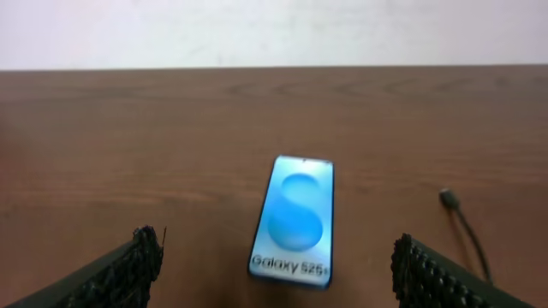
What's the distance to the phone at x=293, y=217 from the camera position?
[A] 15.6 centimeters
[B] 8.6 centimeters
[C] 51.7 centimeters
[D] 28.4 centimeters
D
Camera view: the phone at x=293, y=217 left or right of the gripper?
[A] left
[B] right
B
